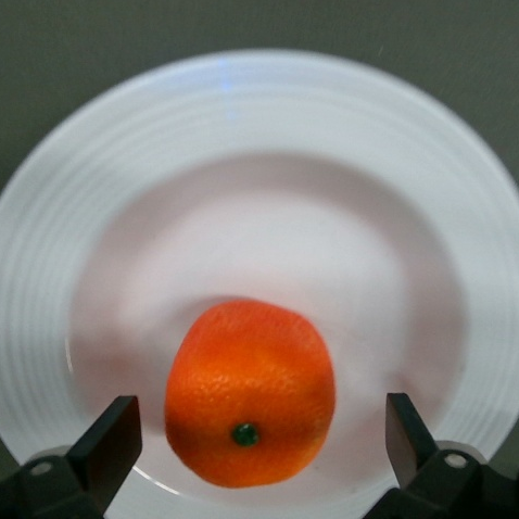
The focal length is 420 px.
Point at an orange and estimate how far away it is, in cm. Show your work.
Position in the image: (250, 400)
Endpoints: (222, 485), (278, 307)
Size in the image = sqrt((278 - 222)**2 + (485 - 307)**2) = 187 px
Actual size ~ 6.6 cm
Depth = focal length * actual size / size in the image = 420 * 6.6 / 187 = 14.8 cm
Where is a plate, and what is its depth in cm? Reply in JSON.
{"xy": [299, 181], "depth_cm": 16.3}
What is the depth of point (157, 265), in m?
0.17
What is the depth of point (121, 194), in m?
0.15
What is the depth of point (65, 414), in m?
0.17
